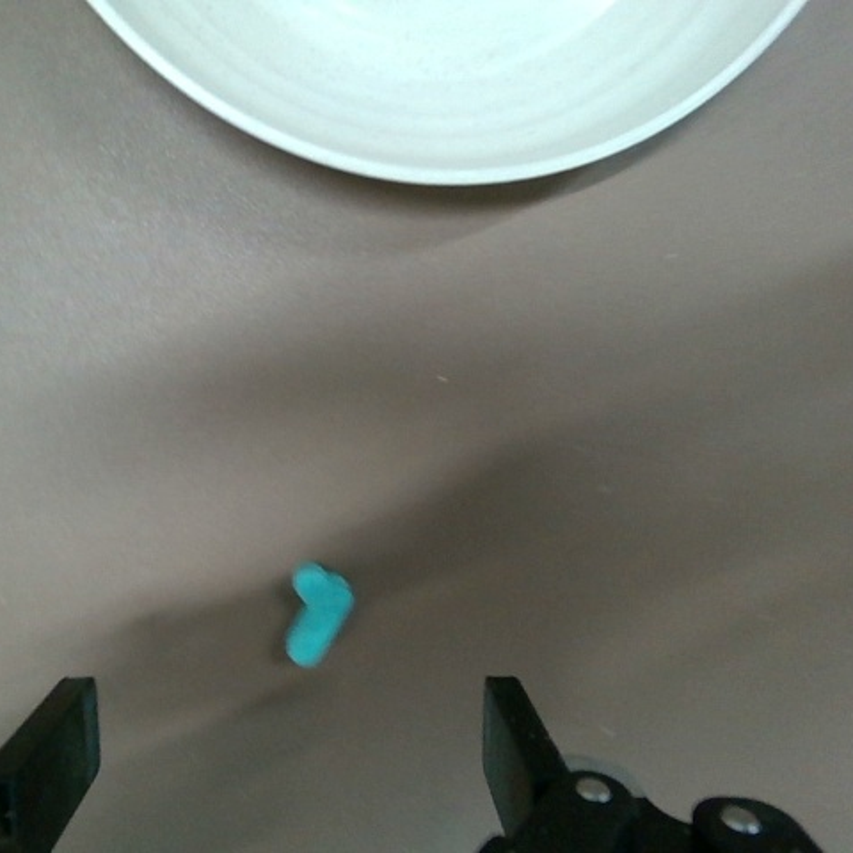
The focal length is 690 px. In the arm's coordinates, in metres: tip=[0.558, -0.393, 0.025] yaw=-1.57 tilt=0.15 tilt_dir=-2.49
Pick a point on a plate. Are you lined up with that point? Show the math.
Plate: at (393, 89)
Where the gripper would land: (288, 644)
Offset right in the picture ≈ 0.030 m
Offset up in the picture ≈ 0.141 m
Picture right, in the arm's axes = (cos(yaw), sin(yaw)) = (cos(-1.57), sin(-1.57)) = (0.001, -1.000)
Picture up, in the arm's axes = (-sin(yaw), cos(yaw)) = (1.000, 0.001)
Move = offset right × picture right + offset up × picture up = 0.030 × (0.001, -1.000) + 0.141 × (1.000, 0.001) = (0.141, -0.030) m
Goal = tip + move = (0.558, -0.393) + (0.141, -0.030) = (0.699, -0.423) m
Length of the move = √(0.141² + (-0.030)²) = 0.144 m
Lined up (within 0.02 m)? 0.144 ≥ 0.02, so no
